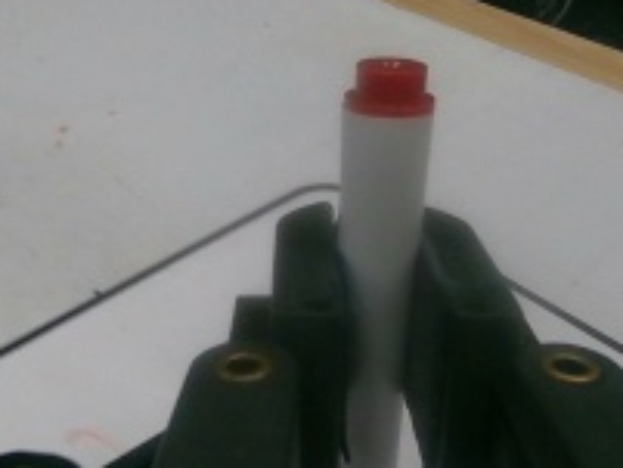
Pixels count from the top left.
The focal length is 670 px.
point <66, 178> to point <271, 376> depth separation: 193mm
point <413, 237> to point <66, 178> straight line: 206mm
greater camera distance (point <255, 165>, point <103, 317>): point <255, 165>
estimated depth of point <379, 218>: 89mm
